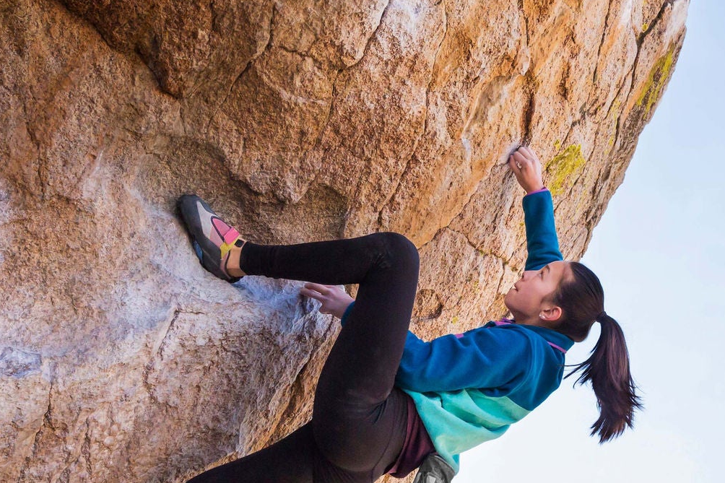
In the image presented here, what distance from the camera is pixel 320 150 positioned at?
10.0ft

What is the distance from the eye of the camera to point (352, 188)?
10.4ft

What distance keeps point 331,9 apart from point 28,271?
53.3 inches

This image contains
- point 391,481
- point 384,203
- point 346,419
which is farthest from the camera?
point 391,481

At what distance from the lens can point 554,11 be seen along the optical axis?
3493 millimetres

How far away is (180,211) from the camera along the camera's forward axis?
2.91 meters

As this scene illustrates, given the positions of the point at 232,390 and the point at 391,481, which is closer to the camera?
the point at 232,390

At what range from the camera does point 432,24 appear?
3053 mm

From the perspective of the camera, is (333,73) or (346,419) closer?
(346,419)

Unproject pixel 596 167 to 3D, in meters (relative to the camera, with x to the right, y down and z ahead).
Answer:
(1.47, -0.46, 4.72)

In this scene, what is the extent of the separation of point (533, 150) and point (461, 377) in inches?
67.8

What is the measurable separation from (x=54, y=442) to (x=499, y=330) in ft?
5.02

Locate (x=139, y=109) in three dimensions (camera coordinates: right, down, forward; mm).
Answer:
(-756, -443, 2809)

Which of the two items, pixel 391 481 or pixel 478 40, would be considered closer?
pixel 478 40

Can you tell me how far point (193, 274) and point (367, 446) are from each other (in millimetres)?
928

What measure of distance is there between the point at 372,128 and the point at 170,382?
124 centimetres

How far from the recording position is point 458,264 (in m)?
3.87

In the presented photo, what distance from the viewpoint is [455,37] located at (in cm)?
314

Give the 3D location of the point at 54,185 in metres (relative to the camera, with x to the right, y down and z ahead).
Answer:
(-0.98, -0.17, 2.62)

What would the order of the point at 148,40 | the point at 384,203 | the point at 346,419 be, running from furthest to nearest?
the point at 384,203 → the point at 148,40 → the point at 346,419

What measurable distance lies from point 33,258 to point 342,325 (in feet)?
3.30

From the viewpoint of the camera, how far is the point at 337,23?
9.42 feet

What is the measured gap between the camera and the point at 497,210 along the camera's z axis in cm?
389
